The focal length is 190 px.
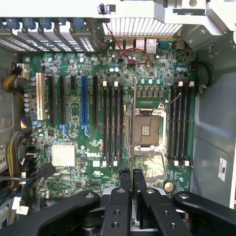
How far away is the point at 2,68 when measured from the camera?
307 millimetres

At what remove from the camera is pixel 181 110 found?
1.200 feet

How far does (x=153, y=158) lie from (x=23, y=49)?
309 mm

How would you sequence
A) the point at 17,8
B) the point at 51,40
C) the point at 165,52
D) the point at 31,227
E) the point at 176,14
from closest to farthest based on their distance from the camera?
the point at 31,227 < the point at 17,8 < the point at 176,14 < the point at 51,40 < the point at 165,52

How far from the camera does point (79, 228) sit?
0.315 feet

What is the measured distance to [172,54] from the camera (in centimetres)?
35.6

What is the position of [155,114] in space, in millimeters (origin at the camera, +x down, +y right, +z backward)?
(-7, 71, -367)

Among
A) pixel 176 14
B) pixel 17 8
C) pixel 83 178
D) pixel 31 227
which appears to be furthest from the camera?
pixel 83 178

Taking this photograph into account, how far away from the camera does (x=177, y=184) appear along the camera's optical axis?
383mm

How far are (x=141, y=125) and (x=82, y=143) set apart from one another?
0.119 metres

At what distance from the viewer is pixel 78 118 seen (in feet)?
1.208

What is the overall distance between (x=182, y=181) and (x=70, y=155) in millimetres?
225

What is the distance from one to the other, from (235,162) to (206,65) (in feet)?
0.536

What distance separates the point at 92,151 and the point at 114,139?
0.049 metres

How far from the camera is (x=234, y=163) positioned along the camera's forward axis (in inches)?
8.86

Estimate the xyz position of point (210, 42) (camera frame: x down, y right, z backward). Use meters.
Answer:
(-0.100, 0.124, -0.260)

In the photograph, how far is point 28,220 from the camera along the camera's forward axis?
79 millimetres

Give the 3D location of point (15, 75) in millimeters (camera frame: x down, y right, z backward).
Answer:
(-65, -158, -295)

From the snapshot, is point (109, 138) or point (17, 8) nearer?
point (17, 8)

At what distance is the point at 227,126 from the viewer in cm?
26.0

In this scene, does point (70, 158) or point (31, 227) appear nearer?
point (31, 227)

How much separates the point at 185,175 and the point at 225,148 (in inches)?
5.48

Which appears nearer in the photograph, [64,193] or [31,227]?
[31,227]
